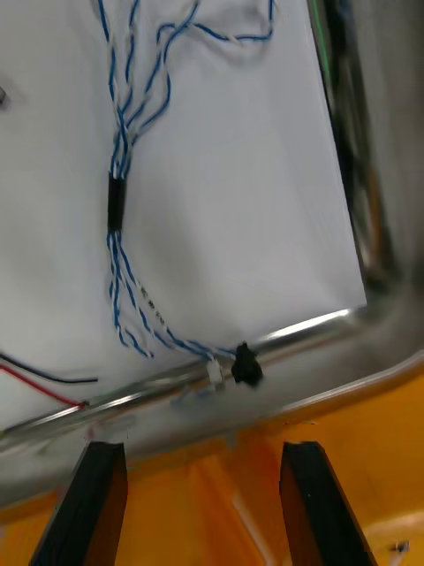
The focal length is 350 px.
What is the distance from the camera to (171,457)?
14.8 cm

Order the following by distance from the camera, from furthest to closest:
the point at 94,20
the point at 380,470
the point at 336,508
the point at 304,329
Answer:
the point at 304,329 > the point at 380,470 > the point at 94,20 > the point at 336,508

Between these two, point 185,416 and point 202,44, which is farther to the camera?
point 185,416

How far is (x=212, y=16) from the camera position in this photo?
0.347 feet

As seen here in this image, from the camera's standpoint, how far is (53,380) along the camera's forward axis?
6.10 inches

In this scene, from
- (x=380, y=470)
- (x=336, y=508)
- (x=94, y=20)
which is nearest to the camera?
(x=336, y=508)

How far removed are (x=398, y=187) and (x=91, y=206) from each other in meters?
0.111

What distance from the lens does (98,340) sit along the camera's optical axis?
14.9 cm

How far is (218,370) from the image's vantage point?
6.08 inches

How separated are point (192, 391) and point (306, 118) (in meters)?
0.117

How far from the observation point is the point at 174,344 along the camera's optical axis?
0.153m

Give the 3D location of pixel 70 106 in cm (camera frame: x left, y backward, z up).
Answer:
(4.4, -11.2, 5.7)

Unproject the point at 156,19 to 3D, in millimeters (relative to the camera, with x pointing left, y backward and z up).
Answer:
(14, -105, 80)

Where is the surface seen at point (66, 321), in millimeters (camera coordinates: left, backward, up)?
(57, -143, -16)

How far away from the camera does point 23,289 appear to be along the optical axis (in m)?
0.136

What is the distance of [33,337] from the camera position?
0.476 ft

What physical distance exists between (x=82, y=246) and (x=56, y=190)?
0.85 inches

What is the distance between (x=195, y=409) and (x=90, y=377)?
0.162ft

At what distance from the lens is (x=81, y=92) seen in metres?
0.111

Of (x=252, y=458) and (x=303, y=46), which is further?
(x=252, y=458)

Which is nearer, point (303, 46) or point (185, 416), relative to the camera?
point (303, 46)

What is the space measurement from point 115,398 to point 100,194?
9.2 cm

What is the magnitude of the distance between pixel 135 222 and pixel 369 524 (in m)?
0.133
